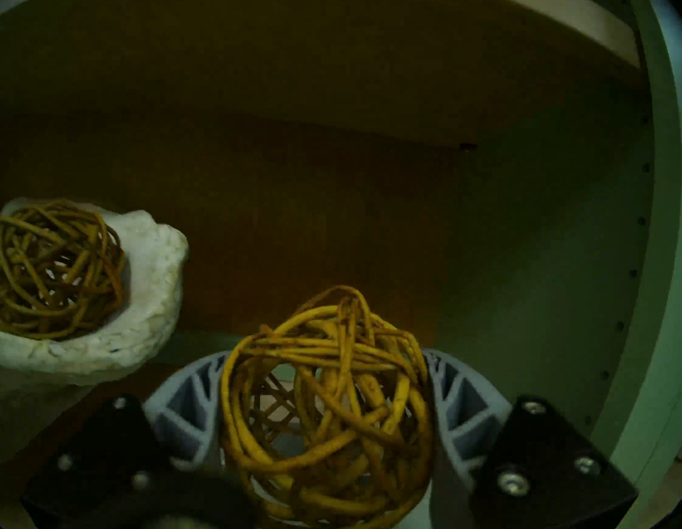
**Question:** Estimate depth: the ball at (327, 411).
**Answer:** 8.1 cm.

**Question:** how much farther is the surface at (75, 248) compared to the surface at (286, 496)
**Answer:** 5.7 cm.

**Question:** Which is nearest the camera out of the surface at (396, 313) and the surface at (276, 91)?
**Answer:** The surface at (276, 91).

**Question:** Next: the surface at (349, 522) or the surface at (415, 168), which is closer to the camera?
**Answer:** The surface at (349, 522).

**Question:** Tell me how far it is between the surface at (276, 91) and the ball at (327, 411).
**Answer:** 27.7 cm.

